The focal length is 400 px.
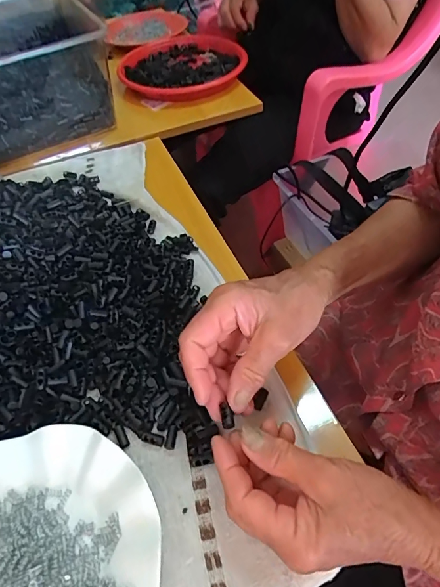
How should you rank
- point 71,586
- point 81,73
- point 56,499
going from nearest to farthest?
point 71,586
point 56,499
point 81,73

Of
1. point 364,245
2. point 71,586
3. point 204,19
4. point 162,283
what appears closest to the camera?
point 71,586

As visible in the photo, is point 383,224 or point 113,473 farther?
point 383,224

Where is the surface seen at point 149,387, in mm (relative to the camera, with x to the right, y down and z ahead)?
(-64, 86, 367)

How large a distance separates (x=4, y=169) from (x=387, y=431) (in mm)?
610

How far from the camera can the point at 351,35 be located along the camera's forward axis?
2.582ft

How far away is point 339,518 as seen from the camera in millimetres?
235

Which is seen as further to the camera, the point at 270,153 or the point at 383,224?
the point at 270,153

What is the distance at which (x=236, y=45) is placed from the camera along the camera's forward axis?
2.585 feet

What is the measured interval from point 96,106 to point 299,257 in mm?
488

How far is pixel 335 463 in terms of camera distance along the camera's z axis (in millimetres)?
252

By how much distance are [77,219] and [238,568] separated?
40.3 cm

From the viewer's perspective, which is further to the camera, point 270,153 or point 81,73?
point 270,153

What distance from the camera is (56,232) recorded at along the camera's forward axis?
1.497ft

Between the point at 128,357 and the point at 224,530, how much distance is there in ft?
0.543

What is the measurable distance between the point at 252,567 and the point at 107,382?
7.41 inches

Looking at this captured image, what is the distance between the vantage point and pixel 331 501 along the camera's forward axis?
241mm

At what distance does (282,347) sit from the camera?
0.289 m

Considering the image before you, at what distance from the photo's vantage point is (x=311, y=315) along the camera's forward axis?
302 mm

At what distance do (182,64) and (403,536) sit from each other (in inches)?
33.24

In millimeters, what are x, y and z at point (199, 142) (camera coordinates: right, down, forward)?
(-56, -411, 1098)

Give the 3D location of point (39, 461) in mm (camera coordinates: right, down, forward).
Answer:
(-147, 136, 326)

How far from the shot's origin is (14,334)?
381 millimetres
